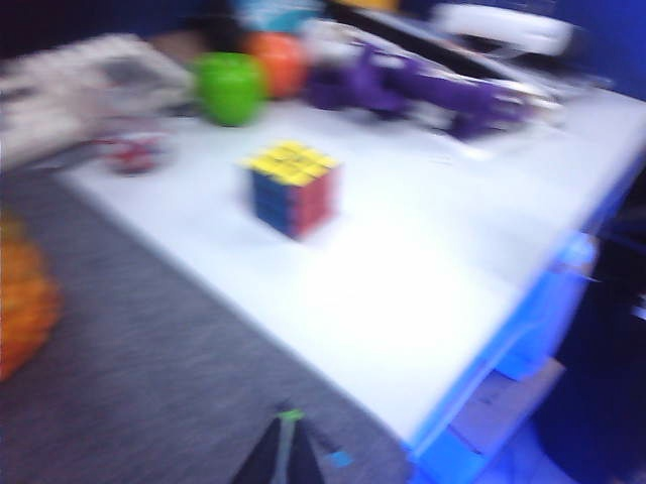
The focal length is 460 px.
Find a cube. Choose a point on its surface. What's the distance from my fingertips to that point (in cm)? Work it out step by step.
Where the fingertips would meet: at (286, 426), depth ≈ 9.5 cm
Cube: at (293, 175), depth ≈ 36.8 cm
Ahead = object depth - fingertip depth = 36.8 - 9.5 = 27.3 cm
Right of the fingertips ≈ -2.2 cm
Down from the fingertips ≈ -9.2 cm
Straight-line distance = √(ahead² + right² + down²) = √(27.3² + (-2.2)² + (-9.2)²) = 28.9 cm
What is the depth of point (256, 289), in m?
0.352
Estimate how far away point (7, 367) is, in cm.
25.3
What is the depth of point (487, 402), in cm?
75.6
